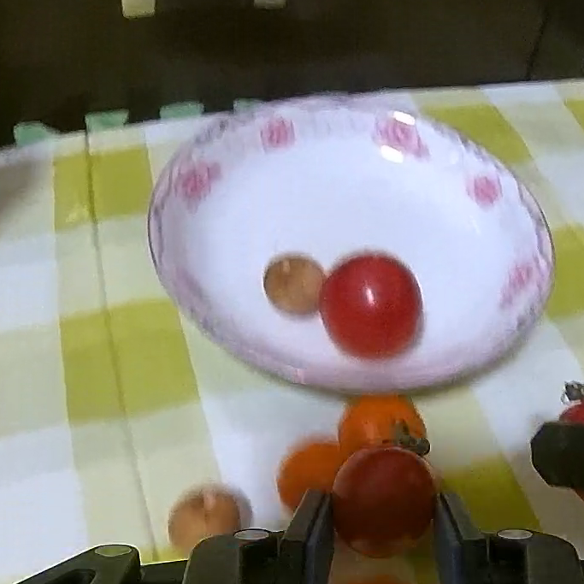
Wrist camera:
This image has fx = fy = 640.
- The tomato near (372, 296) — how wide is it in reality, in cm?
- 3.9 cm
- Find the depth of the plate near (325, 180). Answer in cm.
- 31.9 cm
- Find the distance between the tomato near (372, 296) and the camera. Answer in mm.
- 237 mm
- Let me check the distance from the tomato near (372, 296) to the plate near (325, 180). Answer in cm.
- 11.0 cm
